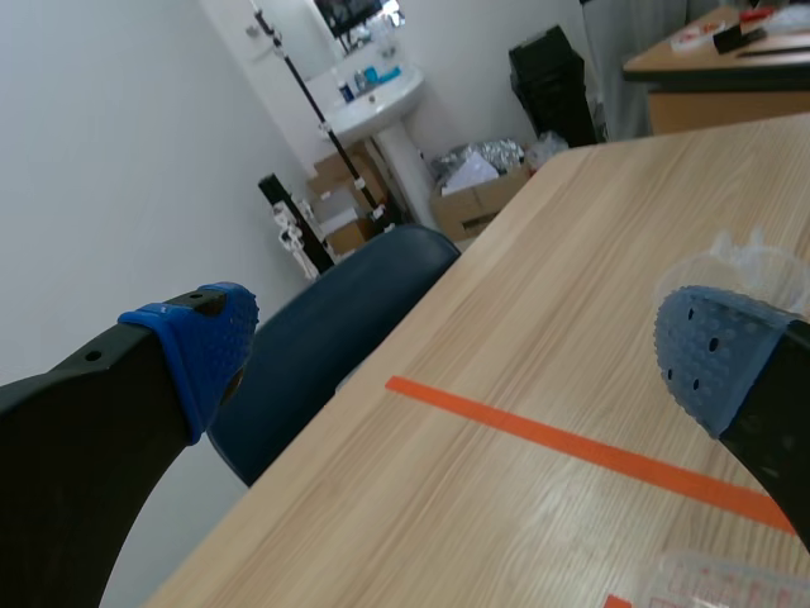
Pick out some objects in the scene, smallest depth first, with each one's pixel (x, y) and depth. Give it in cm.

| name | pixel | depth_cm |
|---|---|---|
| orange tape strip | [758, 507] | 30.7 |
| translucent plastic bag | [757, 270] | 36.5 |
| wooden desk | [387, 499] | 45.2 |
| dark blue chair | [299, 359] | 68.0 |
| wooden desk | [701, 88] | 90.6 |
| black pole | [271, 188] | 193.2 |
| white pedestal sink | [379, 113] | 226.4 |
| black trash bin | [548, 76] | 227.7 |
| cardboard box | [356, 233] | 234.5 |
| translucent plastic bag | [549, 145] | 241.1 |
| cardboard box | [463, 214] | 257.6 |
| cardboard box | [333, 167] | 267.4 |
| cardboard box | [330, 180] | 270.1 |

